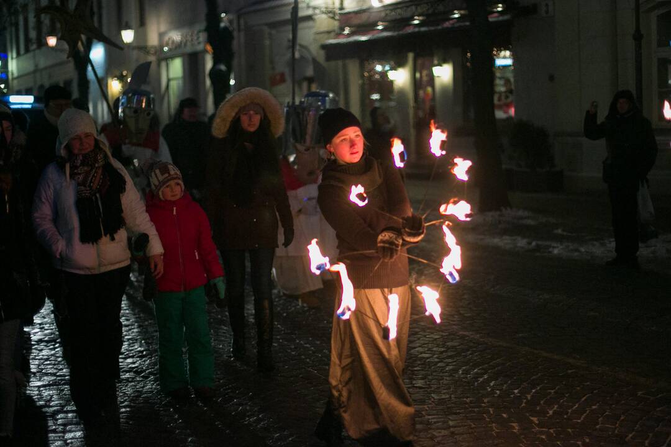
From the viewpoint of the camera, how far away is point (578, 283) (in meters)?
9.98

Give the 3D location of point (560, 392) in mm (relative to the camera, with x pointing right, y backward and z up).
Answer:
(1412, -6129, -1061)

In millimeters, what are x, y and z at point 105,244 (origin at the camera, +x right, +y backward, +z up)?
(-1390, -5887, -129)

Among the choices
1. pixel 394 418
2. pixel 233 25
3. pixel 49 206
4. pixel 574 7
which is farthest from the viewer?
pixel 233 25

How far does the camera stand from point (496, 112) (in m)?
22.4

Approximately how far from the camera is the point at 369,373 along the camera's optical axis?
494 centimetres

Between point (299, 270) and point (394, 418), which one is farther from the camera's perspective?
point (299, 270)

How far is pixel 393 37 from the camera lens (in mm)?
23328

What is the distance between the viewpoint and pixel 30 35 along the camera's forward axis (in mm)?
51469

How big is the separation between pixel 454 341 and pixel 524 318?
103cm

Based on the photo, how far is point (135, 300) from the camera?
392 inches

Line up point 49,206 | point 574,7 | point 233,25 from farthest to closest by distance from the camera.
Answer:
point 233,25 → point 574,7 → point 49,206

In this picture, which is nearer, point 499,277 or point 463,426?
point 463,426

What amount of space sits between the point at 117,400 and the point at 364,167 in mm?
2491

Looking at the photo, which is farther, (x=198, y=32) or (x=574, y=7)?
(x=198, y=32)

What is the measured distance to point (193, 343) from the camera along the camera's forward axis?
635 centimetres

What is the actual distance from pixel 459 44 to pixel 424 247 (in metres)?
9.84

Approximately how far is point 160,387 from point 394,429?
2.04m

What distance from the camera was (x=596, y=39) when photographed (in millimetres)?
18984

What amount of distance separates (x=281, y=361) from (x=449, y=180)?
1513 centimetres

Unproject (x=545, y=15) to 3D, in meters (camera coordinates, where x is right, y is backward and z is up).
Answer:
(4.33, -20.12, 4.29)

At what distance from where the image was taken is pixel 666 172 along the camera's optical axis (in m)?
17.6

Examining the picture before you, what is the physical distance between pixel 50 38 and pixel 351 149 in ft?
65.6
